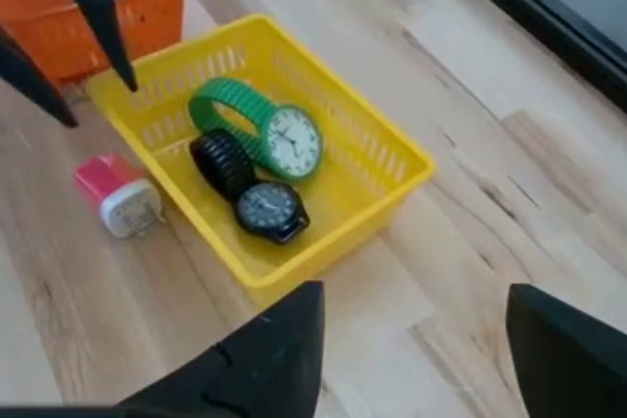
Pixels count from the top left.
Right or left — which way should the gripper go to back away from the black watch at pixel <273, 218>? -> right
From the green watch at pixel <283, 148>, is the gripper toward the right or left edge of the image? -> right
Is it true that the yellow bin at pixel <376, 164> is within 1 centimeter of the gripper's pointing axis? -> no
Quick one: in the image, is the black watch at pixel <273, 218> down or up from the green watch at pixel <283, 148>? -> down
